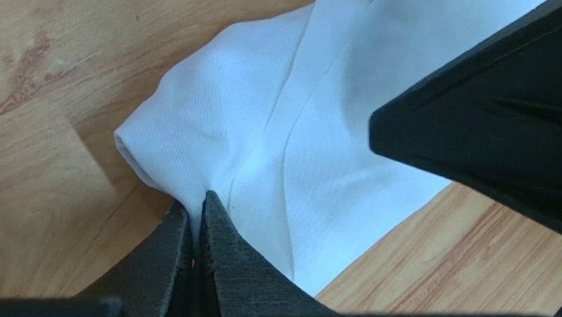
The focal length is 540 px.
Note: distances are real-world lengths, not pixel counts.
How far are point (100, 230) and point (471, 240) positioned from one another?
0.147m

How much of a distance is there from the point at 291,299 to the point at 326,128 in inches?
3.78

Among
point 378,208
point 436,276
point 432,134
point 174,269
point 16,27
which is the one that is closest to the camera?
point 174,269

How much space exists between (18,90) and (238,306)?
0.083 metres

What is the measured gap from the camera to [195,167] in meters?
0.140

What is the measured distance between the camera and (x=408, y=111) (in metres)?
0.146

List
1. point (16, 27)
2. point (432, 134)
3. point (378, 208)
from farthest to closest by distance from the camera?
1. point (378, 208)
2. point (432, 134)
3. point (16, 27)

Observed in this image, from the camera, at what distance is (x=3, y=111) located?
0.122 m

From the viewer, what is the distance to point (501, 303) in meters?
0.238

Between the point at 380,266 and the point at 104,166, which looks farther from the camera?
the point at 380,266

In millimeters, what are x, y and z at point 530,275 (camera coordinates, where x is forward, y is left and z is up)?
(247, -104, -49)

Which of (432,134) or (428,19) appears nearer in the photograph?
(432,134)

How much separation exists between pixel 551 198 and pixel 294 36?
79 mm

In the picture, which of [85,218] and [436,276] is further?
[436,276]

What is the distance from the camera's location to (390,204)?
192 millimetres

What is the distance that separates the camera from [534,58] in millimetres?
121

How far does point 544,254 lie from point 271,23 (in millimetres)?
167

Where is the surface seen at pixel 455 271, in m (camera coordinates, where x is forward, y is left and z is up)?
(0.220, -0.065, -0.043)

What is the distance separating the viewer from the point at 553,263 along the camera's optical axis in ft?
0.836

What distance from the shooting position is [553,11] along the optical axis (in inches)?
4.43

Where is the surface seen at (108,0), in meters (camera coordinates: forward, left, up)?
(0.133, 0.045, 0.041)

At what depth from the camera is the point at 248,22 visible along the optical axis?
156 mm
